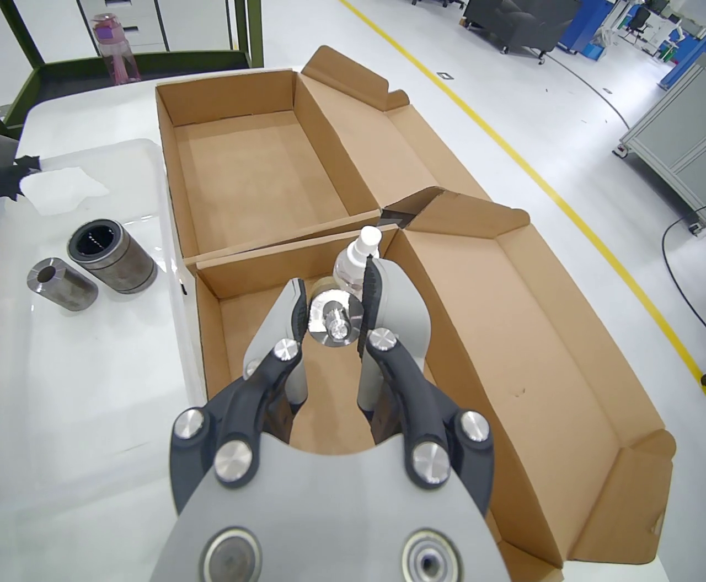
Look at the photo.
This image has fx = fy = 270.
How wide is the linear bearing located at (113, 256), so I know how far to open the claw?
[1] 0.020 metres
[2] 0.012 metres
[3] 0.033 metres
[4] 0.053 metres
[4] 0.053 metres

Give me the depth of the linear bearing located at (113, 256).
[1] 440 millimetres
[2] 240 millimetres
[2] 240 millimetres

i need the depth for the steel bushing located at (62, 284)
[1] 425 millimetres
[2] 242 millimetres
[2] 242 millimetres

